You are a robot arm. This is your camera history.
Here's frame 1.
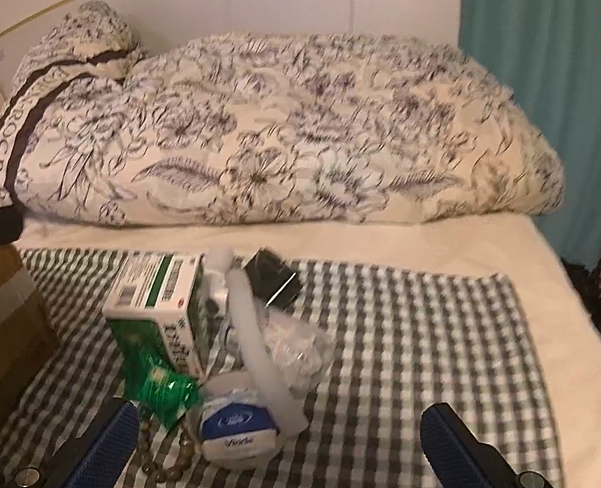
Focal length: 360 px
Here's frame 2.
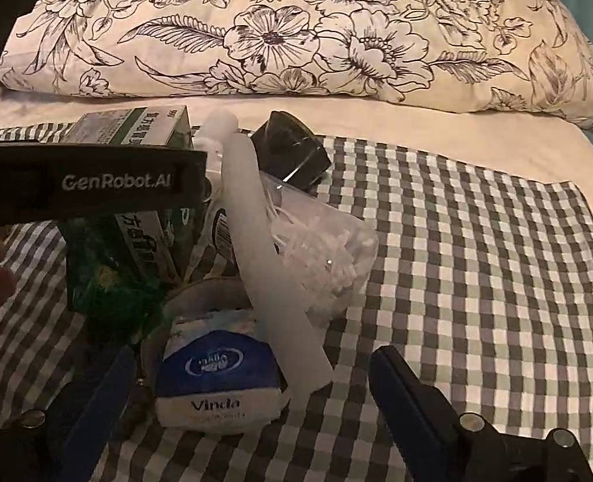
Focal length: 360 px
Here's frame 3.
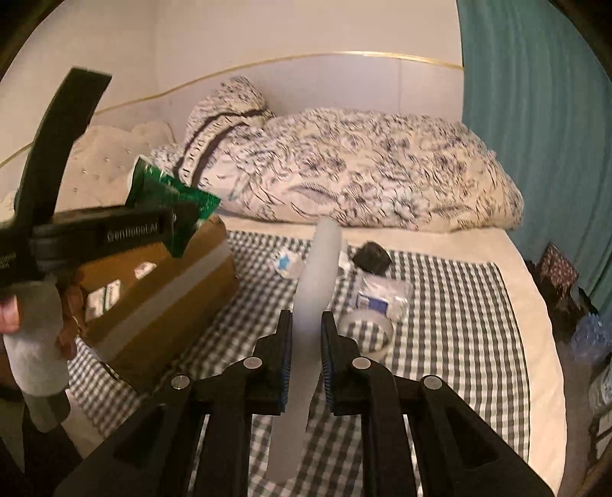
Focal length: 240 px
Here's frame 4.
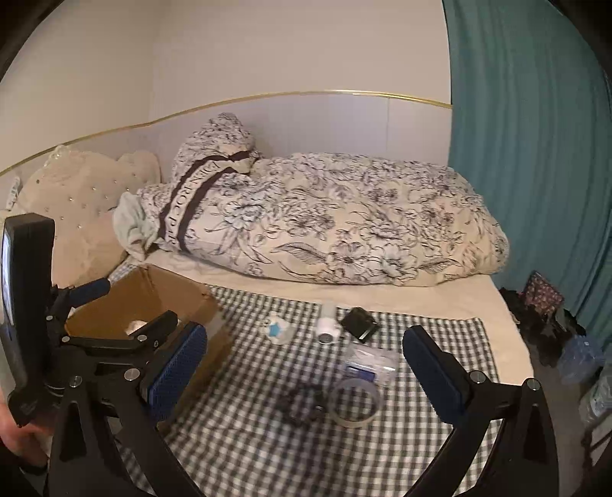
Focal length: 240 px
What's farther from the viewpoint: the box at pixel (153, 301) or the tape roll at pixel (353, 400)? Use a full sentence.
Between the box at pixel (153, 301) and the tape roll at pixel (353, 400), the object deeper in the scene is the box.

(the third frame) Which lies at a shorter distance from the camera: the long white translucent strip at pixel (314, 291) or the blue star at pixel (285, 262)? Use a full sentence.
Of the long white translucent strip at pixel (314, 291) and the blue star at pixel (285, 262), nearest the camera position is the long white translucent strip.

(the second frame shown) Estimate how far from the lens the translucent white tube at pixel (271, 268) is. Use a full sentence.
The distance between the camera and the translucent white tube at pixel (271, 268) comes out to 16.7 cm.

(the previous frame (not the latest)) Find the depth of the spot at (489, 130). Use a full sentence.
The camera is separated from the spot at (489, 130) by 82.3 cm.

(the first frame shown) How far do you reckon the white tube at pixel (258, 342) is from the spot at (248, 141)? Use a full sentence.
The direct distance between the white tube at pixel (258, 342) and the spot at (248, 141) works out to 32.8 cm.

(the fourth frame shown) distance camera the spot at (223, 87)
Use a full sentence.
The scene depth at the spot at (223, 87) is 111.4 cm.

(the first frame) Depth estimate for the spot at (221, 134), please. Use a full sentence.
Relative to the camera, the spot at (221, 134) sits at a depth of 51.6 cm.

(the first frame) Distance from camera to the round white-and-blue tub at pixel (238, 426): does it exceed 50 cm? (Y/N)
N

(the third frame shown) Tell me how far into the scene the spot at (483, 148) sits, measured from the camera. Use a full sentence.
From the look of it, the spot at (483, 148) is 60.5 cm from the camera.

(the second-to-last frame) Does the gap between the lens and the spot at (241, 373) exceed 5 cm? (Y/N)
Y

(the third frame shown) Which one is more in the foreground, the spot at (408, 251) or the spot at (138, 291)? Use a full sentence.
The spot at (408, 251) and the spot at (138, 291) differ in depth, and the closer of them is the spot at (138, 291).

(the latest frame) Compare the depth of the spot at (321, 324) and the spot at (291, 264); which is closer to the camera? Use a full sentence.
Out of the spot at (321, 324) and the spot at (291, 264), closest to the camera is the spot at (321, 324).

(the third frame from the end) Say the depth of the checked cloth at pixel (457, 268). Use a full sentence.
Relative to the camera, the checked cloth at pixel (457, 268) sits at a depth of 22.7 cm.

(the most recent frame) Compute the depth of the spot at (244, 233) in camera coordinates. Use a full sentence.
Along the camera's viewing axis, the spot at (244, 233) is 59.3 cm out.

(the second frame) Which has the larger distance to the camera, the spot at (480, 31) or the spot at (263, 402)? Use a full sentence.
Between the spot at (480, 31) and the spot at (263, 402), the one lying at greater depth is the spot at (480, 31).

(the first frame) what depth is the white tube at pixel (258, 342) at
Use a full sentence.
In camera coordinates, the white tube at pixel (258, 342) has a depth of 28.0 cm.

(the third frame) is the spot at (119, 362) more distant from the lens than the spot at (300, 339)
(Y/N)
Y

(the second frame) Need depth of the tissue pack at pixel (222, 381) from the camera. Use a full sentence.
The tissue pack at pixel (222, 381) has a depth from the camera of 13.4 cm.

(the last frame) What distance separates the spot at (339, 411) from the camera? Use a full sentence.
Along the camera's viewing axis, the spot at (339, 411) is 31.1 cm out.

